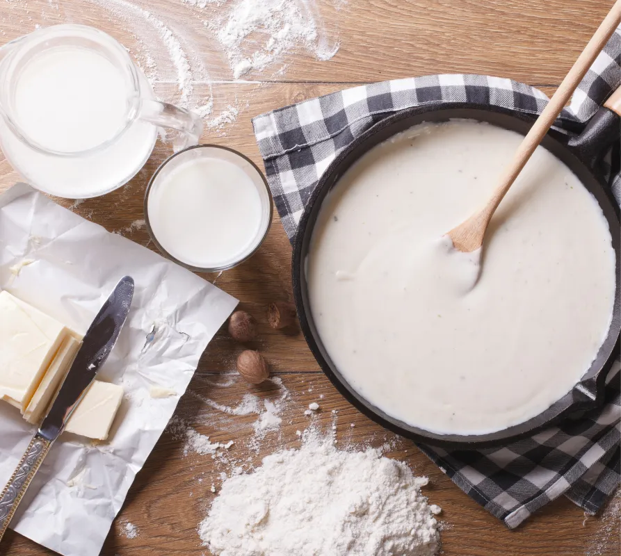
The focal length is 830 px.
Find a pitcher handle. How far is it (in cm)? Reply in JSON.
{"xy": [173, 121], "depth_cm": 58.5}
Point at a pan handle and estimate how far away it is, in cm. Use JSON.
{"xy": [599, 131], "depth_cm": 57.1}
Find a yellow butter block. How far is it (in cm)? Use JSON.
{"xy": [51, 380], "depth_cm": 61.9}
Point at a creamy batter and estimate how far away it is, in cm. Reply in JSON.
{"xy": [434, 290], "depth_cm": 56.7}
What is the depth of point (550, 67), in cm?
64.3
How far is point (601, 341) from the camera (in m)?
0.58
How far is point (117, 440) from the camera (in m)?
0.63
